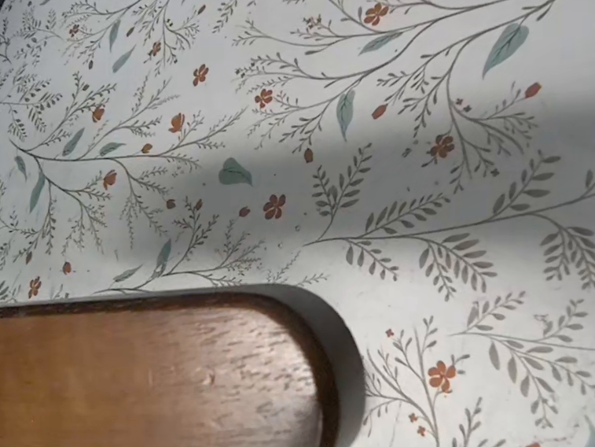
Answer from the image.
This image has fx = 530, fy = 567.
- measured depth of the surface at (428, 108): 30.1 cm.
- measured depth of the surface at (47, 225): 46.0 cm.
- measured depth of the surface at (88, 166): 45.8 cm.
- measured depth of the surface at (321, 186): 32.1 cm.
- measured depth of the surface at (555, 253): 23.9 cm.
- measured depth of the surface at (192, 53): 43.2 cm.
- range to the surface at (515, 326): 23.8 cm.
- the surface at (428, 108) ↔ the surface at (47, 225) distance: 33.6 cm.
